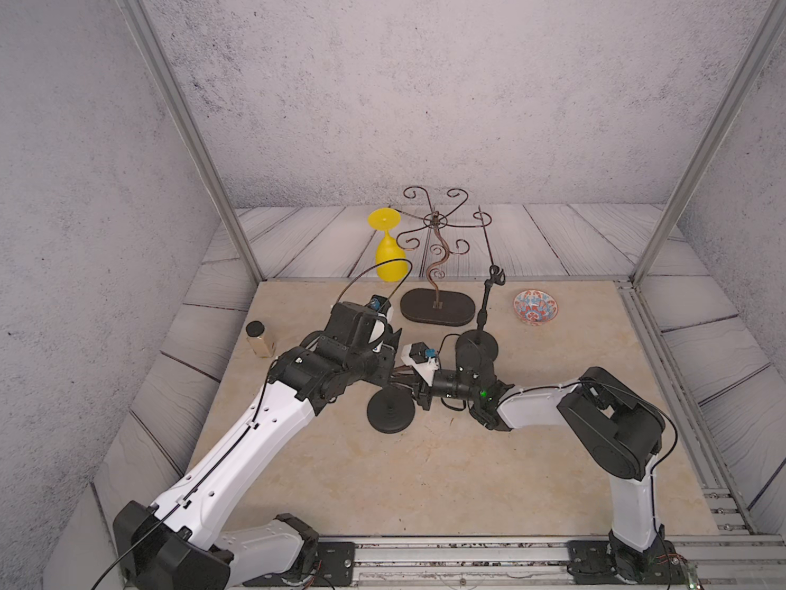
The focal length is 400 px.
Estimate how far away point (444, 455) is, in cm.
89.1
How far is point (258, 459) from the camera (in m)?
0.448
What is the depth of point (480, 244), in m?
1.181
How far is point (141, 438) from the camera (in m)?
0.757
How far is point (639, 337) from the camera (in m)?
1.117
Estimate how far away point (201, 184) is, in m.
0.982
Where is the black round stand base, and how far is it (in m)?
(477, 348), 0.742 m
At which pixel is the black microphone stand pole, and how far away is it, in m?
(482, 311), 0.966 m
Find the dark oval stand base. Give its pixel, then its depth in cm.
(456, 308), 117.0 cm
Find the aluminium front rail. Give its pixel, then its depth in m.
(389, 566), 0.756 m
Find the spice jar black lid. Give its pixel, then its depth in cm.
(254, 328), 99.9 cm
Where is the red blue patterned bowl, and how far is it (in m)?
(534, 307), 1.149 m
